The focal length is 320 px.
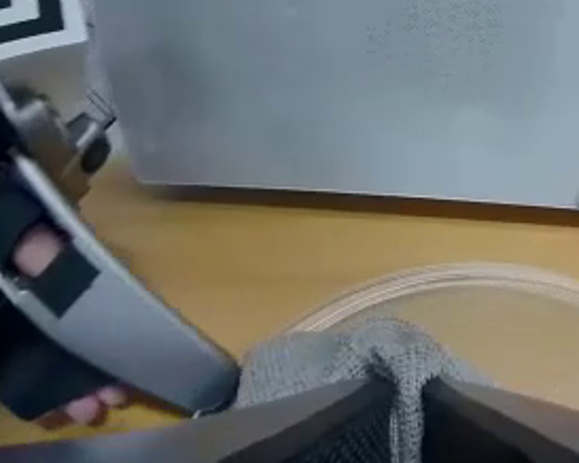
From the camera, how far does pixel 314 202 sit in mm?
257

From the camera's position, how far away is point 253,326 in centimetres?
16.9

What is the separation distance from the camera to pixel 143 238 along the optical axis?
0.255 meters

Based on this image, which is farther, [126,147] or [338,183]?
[126,147]

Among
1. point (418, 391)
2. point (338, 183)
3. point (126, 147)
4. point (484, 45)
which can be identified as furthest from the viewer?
point (126, 147)

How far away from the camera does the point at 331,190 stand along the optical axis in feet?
0.760

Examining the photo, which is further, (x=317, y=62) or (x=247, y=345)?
(x=317, y=62)

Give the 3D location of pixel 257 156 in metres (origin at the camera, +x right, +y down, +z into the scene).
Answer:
(-0.024, -0.054, 0.237)

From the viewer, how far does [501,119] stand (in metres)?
0.157

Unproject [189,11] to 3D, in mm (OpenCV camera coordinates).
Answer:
(-72, -138, 191)

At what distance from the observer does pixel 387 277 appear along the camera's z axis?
176 millimetres

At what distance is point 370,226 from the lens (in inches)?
8.75

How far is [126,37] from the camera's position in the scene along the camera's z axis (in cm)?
21.6

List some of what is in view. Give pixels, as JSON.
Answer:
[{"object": "grey knit cloth", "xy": [357, 372]}]

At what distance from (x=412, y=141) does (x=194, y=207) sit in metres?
0.186

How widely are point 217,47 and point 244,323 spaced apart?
0.553 ft

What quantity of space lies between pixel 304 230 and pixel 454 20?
0.543 ft

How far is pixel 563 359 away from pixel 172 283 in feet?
0.730
